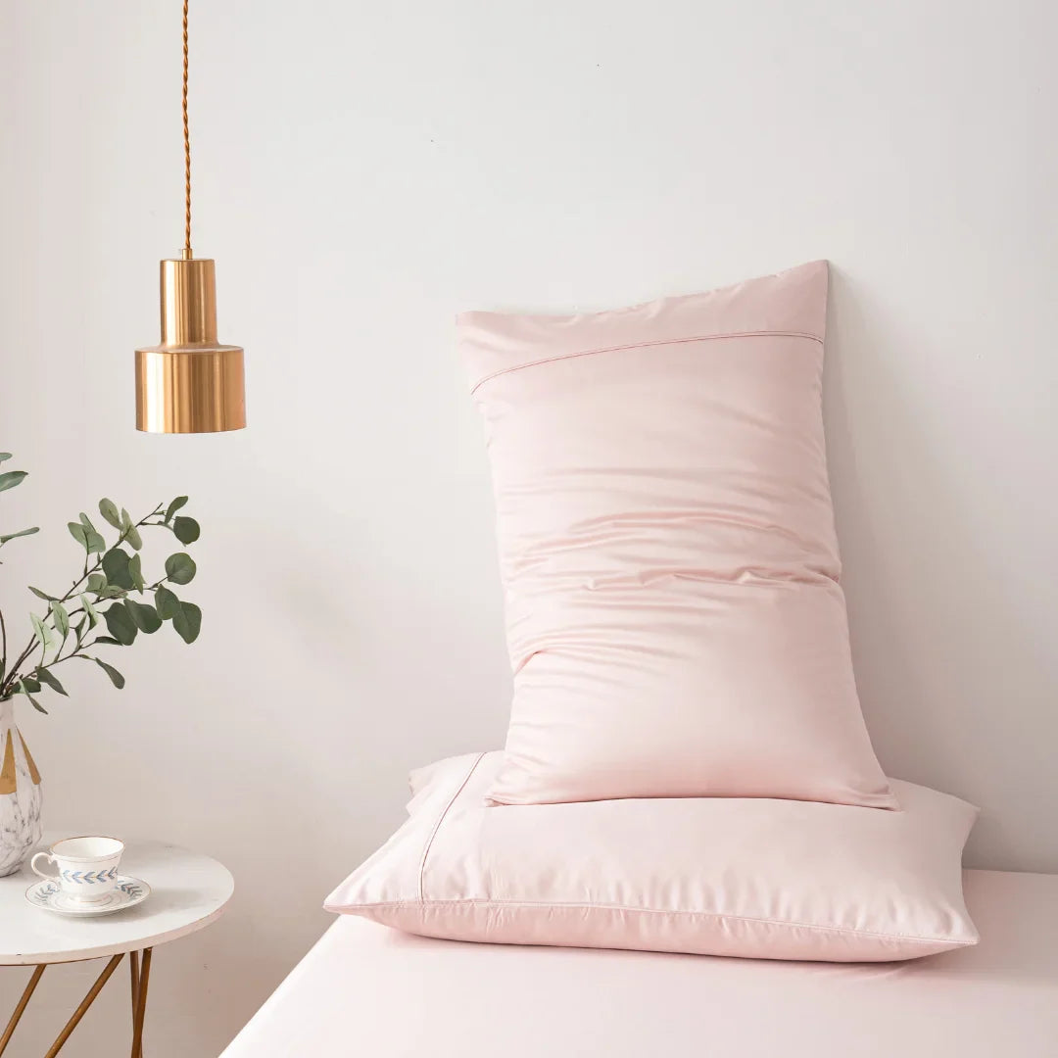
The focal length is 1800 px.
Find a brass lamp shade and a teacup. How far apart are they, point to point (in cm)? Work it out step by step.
Brass lamp shade: pixel (188, 360), depth ≈ 195.6 cm
Teacup: pixel (83, 865), depth ≈ 227.5 cm
Gap in the image plane ≈ 63.7 cm
Depth gap = 227.5 - 195.6 = 31.9 cm
Distance = √(gap in the image plane² + depth gap²) = √(63.7² + 31.9²) = 71.2 cm
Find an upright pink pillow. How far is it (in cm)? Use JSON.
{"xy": [670, 550], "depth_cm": 229.4}
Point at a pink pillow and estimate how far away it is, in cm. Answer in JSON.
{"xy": [670, 875], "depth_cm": 202.9}
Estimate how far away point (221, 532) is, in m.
2.64
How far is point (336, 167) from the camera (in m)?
2.55
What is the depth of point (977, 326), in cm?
243.7
